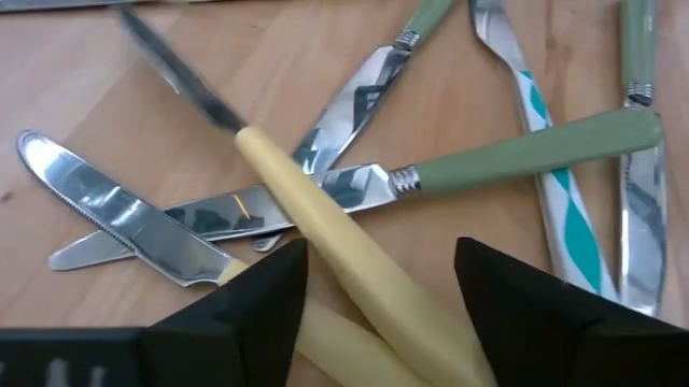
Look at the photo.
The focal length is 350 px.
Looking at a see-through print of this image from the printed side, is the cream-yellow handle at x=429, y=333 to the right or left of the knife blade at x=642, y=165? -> left
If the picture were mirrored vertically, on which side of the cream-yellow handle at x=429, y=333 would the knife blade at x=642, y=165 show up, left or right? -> right
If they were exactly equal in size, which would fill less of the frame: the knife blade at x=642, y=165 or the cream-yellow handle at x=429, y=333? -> the knife blade
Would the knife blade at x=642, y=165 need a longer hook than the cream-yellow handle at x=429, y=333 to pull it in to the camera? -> yes
